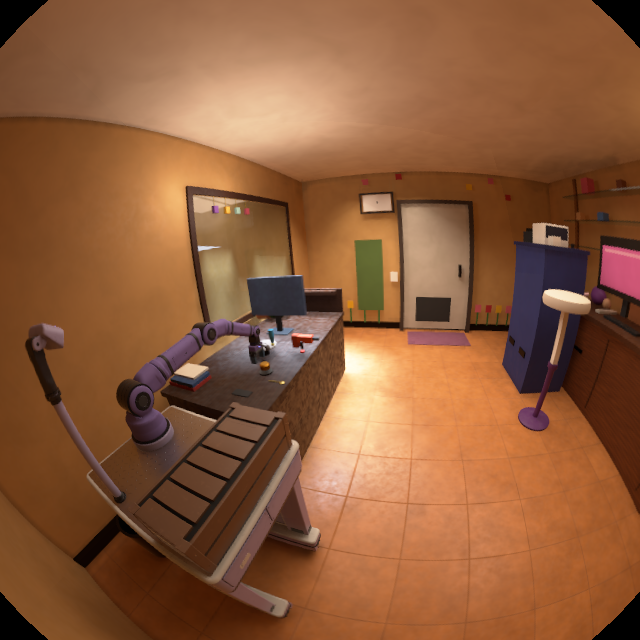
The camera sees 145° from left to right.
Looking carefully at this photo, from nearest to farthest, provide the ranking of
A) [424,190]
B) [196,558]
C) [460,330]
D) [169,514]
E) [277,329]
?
[196,558], [169,514], [277,329], [424,190], [460,330]

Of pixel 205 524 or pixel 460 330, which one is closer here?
pixel 205 524

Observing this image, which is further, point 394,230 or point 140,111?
point 394,230

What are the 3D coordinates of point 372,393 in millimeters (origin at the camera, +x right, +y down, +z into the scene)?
(563, 788, 2597)

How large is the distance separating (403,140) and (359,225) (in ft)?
6.201

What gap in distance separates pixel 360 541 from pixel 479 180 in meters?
4.692

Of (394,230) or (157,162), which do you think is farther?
(394,230)

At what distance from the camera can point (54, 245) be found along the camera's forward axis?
785mm

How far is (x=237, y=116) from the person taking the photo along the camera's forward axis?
4.652 feet

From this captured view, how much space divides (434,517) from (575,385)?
221.2 cm

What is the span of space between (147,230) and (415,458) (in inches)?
103.30

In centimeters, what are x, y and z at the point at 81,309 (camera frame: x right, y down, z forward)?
(-138.4, -6.1, 100.4)

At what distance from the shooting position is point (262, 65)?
33.66 inches

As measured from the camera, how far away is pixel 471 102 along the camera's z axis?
112.9 cm

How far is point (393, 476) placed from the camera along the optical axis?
1.544 m

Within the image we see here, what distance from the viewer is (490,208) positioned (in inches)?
124.51

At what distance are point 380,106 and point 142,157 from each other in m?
1.820

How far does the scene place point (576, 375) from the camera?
1.696 m

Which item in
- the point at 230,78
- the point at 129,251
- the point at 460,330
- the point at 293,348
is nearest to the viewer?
the point at 230,78

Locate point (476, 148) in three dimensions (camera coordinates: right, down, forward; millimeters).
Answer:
(1791, -1962, 2032)

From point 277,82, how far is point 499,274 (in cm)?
411.1

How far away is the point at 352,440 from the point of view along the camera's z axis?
196.7cm

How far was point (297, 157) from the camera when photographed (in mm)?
2646
